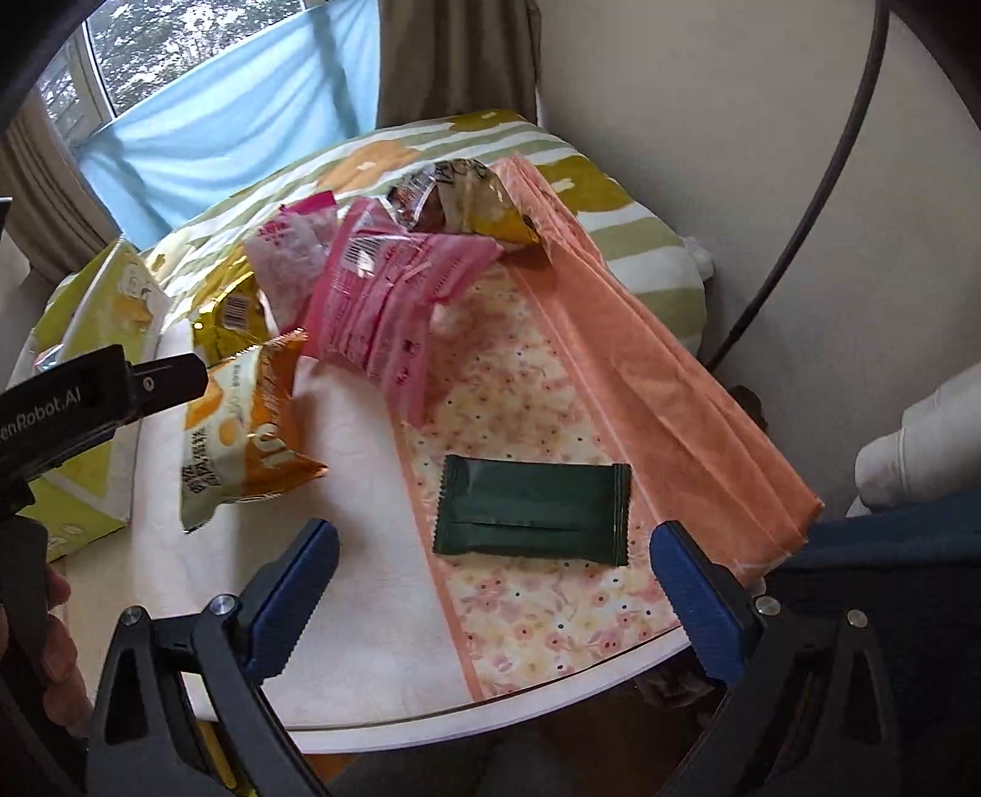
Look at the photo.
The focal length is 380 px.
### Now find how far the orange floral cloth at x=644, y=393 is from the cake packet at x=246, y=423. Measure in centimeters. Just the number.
19.5

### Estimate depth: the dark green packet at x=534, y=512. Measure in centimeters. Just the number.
17.6

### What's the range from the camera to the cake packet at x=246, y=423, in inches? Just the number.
6.6

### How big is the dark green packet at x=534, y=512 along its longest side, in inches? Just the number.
3.7

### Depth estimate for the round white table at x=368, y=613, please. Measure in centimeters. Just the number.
16.1

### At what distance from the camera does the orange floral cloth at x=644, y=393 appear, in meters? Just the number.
0.150

